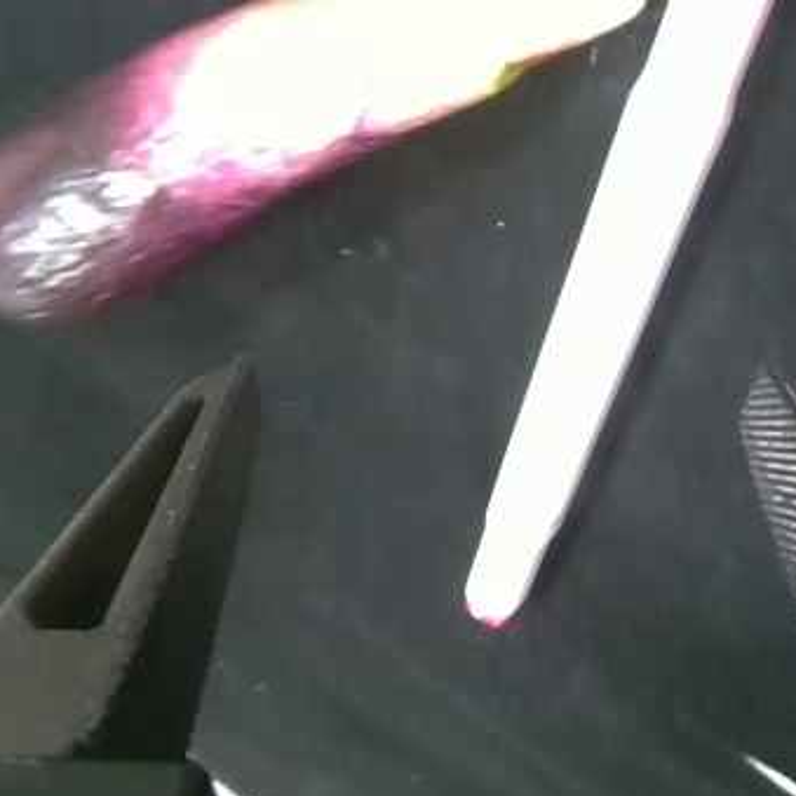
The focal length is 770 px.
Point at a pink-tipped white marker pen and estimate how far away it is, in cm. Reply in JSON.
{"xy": [602, 329], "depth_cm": 14.3}
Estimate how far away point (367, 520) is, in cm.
20.6
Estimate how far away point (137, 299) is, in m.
0.21
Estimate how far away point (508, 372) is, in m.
0.16
